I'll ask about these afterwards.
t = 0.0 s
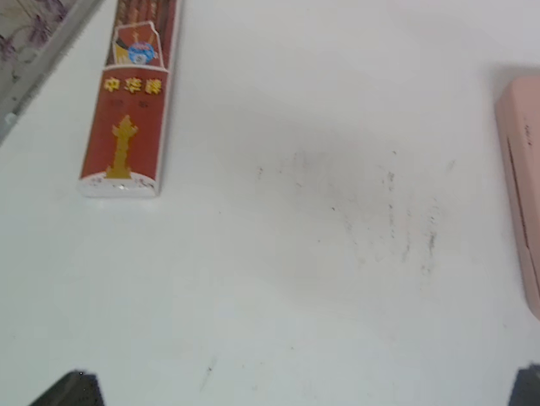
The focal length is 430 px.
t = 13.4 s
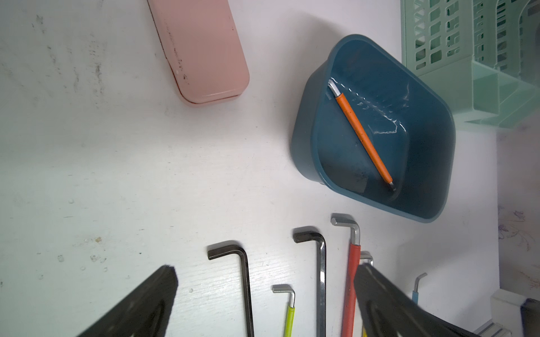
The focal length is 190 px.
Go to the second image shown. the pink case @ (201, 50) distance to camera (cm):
17.7
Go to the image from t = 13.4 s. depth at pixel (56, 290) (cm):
15.8
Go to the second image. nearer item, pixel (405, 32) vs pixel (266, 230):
pixel (266, 230)
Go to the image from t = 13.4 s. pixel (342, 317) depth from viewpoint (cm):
27.9
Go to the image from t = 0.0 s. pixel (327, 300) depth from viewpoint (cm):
27.8
